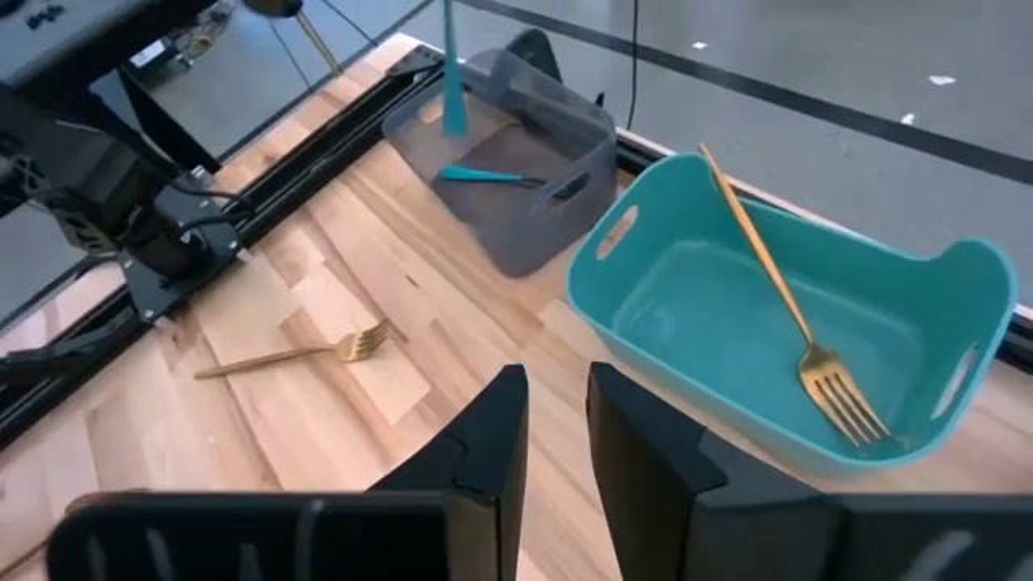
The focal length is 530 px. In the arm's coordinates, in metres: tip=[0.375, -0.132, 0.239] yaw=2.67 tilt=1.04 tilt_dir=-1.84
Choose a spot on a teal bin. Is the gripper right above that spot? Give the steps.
Teal bin: pixel (675, 299)
Spot straight below the gripper: (669, 573)
Offset right in the picture ≈ 0.035 m
Offset up in the picture ≈ 0.174 m
Picture right, in the arm's axes = (cos(yaw), sin(yaw)) = (cos(2.67), sin(2.67)) = (-0.891, 0.454)
Picture up, in the arm's axes = (-sin(yaw), cos(yaw)) = (-0.454, -0.891)
Move = offset right · picture right + offset up · picture up = 0.035 · (-0.891, 0.454) + 0.174 · (-0.454, -0.891) = (-0.110, -0.139) m
Goal = tip + move = (0.375, -0.132) + (-0.110, -0.139) = (0.265, -0.271) m
Length of the move = √((-0.110)² + (-0.139)²) = 0.177 m
Lined up (within 0.02 m)? 0.177 ≥ 0.02, so no
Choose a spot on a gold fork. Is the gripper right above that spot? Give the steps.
Gold fork: pixel (827, 380)
Spot straight below the gripper: (669, 573)
Offset right in the picture ≈ 0.111 m
Offset up in the picture ≈ 0.097 m
Picture right, in the arm's axes = (cos(yaw), sin(yaw)) = (cos(2.67), sin(2.67)) = (-0.891, 0.454)
Picture up, in the arm's axes = (-sin(yaw), cos(yaw)) = (-0.454, -0.891)
Move = offset right · picture right + offset up · picture up = 0.111 · (-0.891, 0.454) + 0.097 · (-0.454, -0.891) = (-0.143, -0.036) m
Goal = tip + move = (0.375, -0.132) + (-0.143, -0.036) = (0.232, -0.168) m
Length of the move = √((-0.143)² + (-0.036)²) = 0.147 m
Lined up (within 0.02 m)? 0.147 ≥ 0.02, so no
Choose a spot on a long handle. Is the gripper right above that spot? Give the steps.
Long handle: pixel (740, 215)
Spot straight below the gripper: (669, 573)
Offset right in the picture ≈ 0.085 m
Offset up in the picture ≈ 0.199 m
Picture right, in the arm's axes = (cos(yaw), sin(yaw)) = (cos(2.67), sin(2.67)) = (-0.891, 0.454)
Picture up, in the arm's axes = (-sin(yaw), cos(yaw)) = (-0.454, -0.891)
Move = offset right · picture right + offset up · picture up = 0.085 · (-0.891, 0.454) + 0.199 · (-0.454, -0.891) = (-0.166, -0.139) m
Goal = tip + move = (0.375, -0.132) + (-0.166, -0.139) = (0.209, -0.271) m
Length of the move = √((-0.166)² + (-0.139)²) = 0.217 m
Lined up (within 0.02 m)? 0.217 ≥ 0.02, so no
